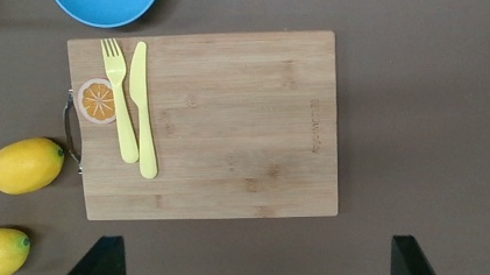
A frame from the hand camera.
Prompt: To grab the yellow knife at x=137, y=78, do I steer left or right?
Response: Going by the photo, left.

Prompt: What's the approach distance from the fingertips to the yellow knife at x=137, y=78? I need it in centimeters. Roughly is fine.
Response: That'd be 39 cm.

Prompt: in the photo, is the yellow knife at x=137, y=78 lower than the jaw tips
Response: No.

